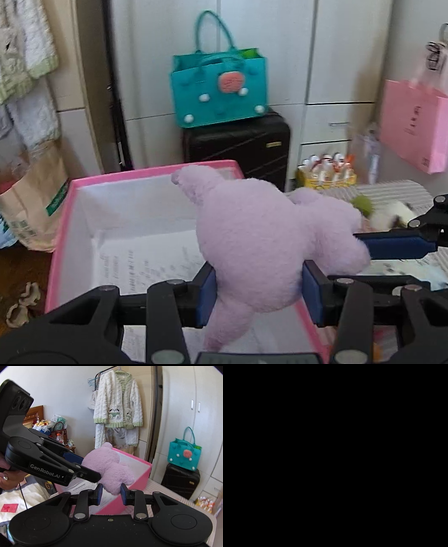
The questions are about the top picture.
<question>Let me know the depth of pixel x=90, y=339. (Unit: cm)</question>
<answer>6.4cm.</answer>
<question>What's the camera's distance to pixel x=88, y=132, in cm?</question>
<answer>121.0cm.</answer>
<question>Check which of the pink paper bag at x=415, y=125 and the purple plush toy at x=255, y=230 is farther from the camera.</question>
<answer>The pink paper bag.</answer>
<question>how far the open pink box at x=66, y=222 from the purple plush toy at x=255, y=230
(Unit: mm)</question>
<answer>234mm.</answer>
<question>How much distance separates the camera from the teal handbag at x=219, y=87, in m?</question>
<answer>0.904m.</answer>
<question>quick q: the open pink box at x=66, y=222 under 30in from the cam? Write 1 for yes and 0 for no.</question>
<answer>1</answer>
